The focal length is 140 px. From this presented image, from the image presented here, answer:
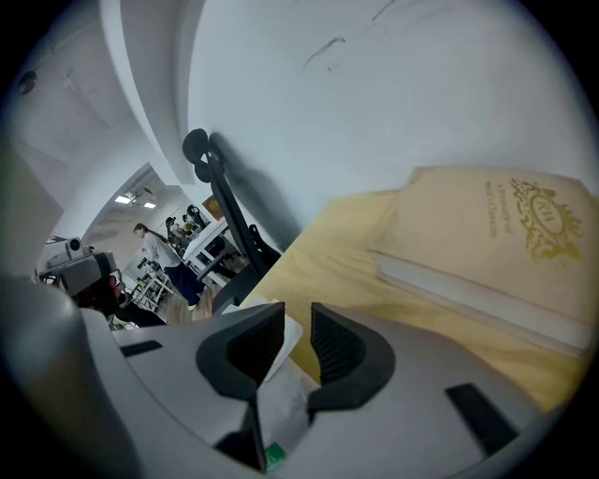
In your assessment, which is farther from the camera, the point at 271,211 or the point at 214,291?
the point at 214,291

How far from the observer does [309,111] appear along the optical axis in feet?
0.682

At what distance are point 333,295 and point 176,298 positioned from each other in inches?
177.03

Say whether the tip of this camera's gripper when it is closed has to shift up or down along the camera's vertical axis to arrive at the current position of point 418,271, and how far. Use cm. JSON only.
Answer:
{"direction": "up", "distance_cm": 2.7}

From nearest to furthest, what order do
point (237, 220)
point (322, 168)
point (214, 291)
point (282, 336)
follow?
1. point (282, 336)
2. point (322, 168)
3. point (237, 220)
4. point (214, 291)

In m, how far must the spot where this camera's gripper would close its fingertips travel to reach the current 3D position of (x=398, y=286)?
0.101

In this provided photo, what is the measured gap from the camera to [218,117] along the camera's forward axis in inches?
14.13

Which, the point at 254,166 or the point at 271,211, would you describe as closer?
the point at 254,166

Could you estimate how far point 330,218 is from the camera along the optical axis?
272 millimetres

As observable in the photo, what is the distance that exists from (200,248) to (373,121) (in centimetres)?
140.4

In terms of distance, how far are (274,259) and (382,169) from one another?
62.1 centimetres

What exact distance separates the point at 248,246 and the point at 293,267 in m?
0.314

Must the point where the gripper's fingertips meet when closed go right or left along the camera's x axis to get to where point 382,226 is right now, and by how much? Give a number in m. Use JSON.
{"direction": "right", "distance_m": 0.083}

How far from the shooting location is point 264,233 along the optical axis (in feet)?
3.385

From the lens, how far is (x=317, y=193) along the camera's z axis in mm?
364

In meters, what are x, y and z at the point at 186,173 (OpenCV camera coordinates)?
(-1.466, -0.814, 1.480)

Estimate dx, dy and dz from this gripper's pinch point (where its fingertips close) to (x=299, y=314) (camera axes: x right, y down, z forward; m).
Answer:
(0.007, 0.042, 0.051)

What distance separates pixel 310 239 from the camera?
0.861ft

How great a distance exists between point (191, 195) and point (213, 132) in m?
1.929

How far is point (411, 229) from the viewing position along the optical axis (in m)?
0.098

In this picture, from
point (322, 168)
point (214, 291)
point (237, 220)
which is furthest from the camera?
point (214, 291)

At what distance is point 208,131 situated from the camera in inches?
18.34

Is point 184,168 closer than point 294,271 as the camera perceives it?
No

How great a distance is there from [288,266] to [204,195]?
228.3 cm

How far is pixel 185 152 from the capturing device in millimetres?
369

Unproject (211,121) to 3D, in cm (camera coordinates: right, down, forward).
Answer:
(-33.2, -43.3, 39.6)

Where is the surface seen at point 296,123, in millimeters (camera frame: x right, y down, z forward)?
(-5, -227, 244)
